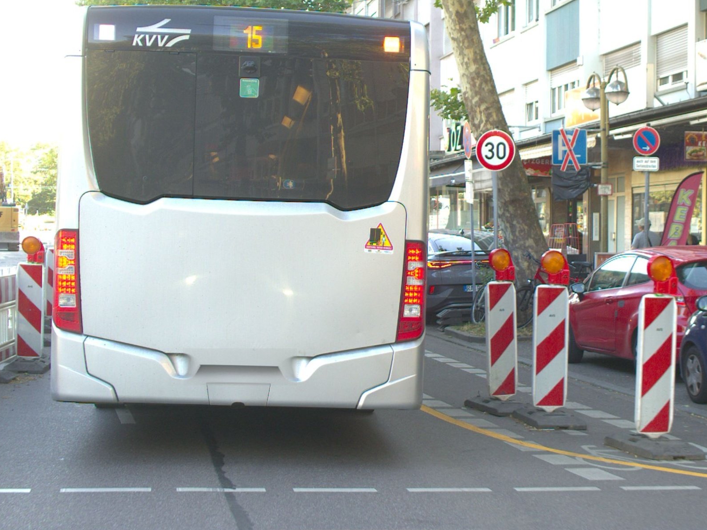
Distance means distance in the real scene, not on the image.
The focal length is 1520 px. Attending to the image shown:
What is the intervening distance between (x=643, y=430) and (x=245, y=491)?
4.60m

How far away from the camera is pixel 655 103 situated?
27.6 m

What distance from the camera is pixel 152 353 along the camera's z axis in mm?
9742

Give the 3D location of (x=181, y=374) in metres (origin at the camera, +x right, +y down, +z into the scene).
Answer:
(-1.11, 0.70, 9.81)

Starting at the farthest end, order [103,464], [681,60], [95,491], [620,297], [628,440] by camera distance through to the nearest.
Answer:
[681,60] → [620,297] → [628,440] → [103,464] → [95,491]

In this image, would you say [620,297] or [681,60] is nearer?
[620,297]

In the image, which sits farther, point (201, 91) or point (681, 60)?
point (681, 60)

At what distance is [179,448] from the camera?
11.0 m

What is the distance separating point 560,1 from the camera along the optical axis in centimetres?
3988

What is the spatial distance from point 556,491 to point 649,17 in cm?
2576

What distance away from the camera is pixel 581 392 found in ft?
52.0

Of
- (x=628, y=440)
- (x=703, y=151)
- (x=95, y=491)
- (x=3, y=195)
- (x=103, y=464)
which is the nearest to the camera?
(x=95, y=491)

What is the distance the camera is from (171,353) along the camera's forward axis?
9.75 m

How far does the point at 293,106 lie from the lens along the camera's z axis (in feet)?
32.2

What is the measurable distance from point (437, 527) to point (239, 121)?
2982 millimetres

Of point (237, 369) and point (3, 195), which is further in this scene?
point (3, 195)

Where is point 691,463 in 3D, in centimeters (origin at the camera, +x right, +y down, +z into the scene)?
(244, 143, 1098)

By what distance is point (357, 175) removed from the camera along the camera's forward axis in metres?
9.79

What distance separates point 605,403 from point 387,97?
5902 mm

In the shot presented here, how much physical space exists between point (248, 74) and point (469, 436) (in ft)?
12.7

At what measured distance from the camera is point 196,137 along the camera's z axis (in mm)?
9748

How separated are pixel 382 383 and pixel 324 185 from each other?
1333mm

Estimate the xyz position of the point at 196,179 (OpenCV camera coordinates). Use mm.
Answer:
(-1011, -544, 9760)
